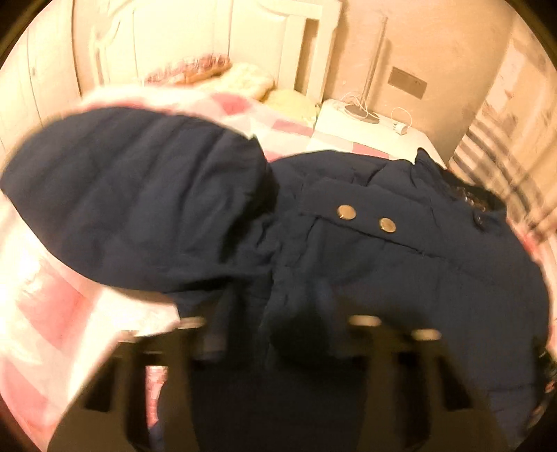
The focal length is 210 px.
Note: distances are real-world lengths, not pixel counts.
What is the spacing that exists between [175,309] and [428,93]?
1127mm

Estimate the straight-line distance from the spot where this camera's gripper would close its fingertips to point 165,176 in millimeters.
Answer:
108

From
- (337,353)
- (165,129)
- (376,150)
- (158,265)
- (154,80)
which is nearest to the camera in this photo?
(337,353)

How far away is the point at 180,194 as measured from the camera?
0.129 metres

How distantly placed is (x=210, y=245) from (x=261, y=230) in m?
0.041

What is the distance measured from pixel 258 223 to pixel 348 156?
0.459 feet

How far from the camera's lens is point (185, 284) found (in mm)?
111

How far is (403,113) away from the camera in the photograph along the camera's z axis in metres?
0.763

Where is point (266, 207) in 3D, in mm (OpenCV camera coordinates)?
(-8, -19, 166)

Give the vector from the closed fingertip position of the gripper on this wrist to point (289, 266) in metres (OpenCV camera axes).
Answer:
(0.008, -0.013, 0.005)

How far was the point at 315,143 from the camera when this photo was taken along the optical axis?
0.862 ft

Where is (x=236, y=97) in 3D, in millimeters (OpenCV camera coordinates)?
(-64, -211, 286)

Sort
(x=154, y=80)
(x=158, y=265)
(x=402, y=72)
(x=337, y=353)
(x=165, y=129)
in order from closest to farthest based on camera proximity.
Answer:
(x=337, y=353), (x=158, y=265), (x=165, y=129), (x=154, y=80), (x=402, y=72)

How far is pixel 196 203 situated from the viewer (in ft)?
0.422

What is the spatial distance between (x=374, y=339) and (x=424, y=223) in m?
0.164

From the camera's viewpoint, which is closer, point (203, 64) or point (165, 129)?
point (165, 129)

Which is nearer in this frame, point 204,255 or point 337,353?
point 337,353

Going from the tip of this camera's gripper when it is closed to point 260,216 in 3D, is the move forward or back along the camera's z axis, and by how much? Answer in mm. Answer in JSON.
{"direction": "forward", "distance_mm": 28}

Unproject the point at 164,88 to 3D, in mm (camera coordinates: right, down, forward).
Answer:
(-180, -228, 249)

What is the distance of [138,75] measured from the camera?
84.8 centimetres

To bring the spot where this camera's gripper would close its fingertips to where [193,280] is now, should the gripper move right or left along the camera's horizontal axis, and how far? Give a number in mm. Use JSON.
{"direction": "left", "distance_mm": 47}

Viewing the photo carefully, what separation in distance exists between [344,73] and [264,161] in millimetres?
891

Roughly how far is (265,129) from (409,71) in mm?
870

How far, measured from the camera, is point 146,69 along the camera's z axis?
2.672 ft

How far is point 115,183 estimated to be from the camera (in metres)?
0.128

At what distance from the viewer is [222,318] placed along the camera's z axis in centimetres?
7.9

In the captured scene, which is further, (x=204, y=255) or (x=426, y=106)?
(x=426, y=106)
